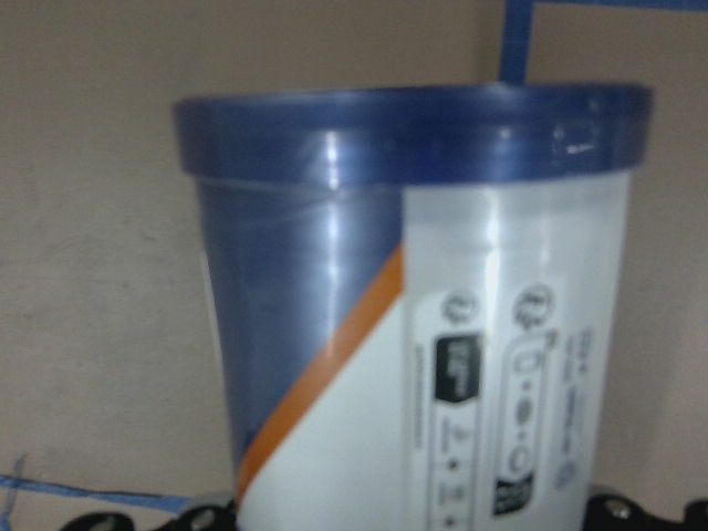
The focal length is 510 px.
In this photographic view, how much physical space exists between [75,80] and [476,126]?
6.38 inches

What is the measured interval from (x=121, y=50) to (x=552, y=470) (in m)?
0.205

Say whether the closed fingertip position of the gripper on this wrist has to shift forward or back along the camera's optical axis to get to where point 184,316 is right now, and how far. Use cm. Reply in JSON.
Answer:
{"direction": "forward", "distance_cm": 6.9}

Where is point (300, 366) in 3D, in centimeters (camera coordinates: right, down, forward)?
(-1.2, 2.1, 11.0)

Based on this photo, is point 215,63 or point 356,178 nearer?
point 356,178

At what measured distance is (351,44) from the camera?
19.3 cm

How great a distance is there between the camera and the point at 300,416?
0.357 ft

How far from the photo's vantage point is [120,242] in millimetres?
221

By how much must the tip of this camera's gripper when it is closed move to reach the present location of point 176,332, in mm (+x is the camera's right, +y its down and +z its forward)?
(-93, -28, 72)

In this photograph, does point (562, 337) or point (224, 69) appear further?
point (224, 69)

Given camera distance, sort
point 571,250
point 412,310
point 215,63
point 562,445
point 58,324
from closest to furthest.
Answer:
point 412,310 < point 562,445 < point 571,250 < point 215,63 < point 58,324

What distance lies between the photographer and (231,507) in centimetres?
11.3

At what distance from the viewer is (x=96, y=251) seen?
22.2 cm

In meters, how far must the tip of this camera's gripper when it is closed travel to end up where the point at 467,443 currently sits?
0.063

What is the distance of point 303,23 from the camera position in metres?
0.192

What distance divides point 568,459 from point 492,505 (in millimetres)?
28

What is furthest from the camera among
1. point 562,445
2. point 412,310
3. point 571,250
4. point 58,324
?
point 58,324

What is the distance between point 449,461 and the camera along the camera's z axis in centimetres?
10.3

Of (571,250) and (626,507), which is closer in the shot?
(626,507)

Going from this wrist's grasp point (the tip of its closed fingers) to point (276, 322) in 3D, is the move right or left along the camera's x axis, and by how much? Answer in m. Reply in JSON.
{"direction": "left", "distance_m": 0.030}

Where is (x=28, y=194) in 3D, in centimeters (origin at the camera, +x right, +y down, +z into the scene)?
(-13.8, -3.1, 21.7)

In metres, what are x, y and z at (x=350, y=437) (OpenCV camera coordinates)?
(-0.001, 0.034, 0.104)

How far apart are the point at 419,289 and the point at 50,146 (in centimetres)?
18.3

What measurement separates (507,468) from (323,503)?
3.9cm

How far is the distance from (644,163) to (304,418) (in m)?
0.167

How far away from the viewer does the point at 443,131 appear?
0.122m

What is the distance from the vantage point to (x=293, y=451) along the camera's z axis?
10.9 centimetres
